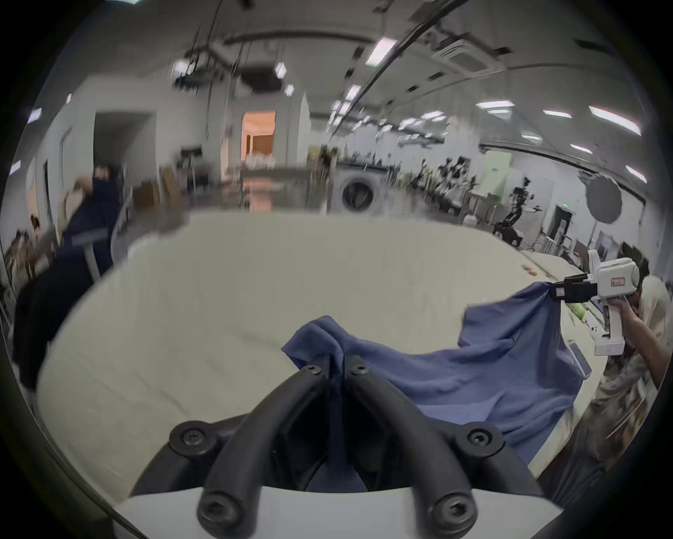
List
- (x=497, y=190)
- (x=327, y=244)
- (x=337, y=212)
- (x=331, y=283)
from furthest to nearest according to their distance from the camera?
(x=497, y=190) > (x=337, y=212) > (x=327, y=244) > (x=331, y=283)

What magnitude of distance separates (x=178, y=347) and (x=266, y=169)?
76.02 inches

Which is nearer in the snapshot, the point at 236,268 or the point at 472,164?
the point at 236,268

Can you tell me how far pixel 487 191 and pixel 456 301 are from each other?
5.81 meters

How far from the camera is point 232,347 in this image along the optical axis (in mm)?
295

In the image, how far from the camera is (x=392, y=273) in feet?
1.82

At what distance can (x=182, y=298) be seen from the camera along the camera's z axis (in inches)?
14.31

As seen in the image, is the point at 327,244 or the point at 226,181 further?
the point at 226,181

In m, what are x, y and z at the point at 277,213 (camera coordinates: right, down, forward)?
(-0.293, -0.279, 0.924)

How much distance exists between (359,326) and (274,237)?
0.47 m

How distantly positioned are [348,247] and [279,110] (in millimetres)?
6969

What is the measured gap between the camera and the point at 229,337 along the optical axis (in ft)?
1.02

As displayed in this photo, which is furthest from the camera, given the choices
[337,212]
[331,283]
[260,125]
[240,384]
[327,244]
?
[260,125]

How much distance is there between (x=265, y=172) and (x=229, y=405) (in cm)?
204.2

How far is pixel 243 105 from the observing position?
15.048 feet

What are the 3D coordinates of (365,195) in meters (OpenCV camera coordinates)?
(0.325, -0.851, 2.158)

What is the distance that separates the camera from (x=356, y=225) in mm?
872

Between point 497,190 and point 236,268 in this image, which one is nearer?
point 236,268

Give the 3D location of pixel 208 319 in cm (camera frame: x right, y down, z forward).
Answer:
(-25.6, 9.9, 33.4)

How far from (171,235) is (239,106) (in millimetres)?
7067

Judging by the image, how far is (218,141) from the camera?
15.045ft

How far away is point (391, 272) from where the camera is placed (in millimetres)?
557

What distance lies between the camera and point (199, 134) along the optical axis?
13.795 feet
